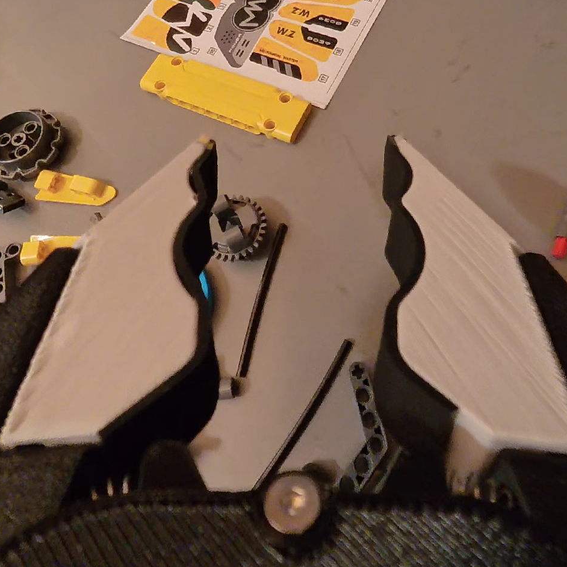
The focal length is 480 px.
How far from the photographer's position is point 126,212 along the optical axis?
0.340 ft

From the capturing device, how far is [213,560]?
0.054 metres

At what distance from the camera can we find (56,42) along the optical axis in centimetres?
26.4

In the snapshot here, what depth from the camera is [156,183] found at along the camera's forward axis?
0.112 metres

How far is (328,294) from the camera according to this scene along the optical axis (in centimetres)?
20.3

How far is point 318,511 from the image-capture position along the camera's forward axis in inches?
2.28

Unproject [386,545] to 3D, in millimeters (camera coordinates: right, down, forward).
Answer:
(10, 25, 54)

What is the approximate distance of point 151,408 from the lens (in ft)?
0.231

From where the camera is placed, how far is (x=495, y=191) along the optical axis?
201 millimetres

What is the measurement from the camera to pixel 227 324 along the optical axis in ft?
0.680
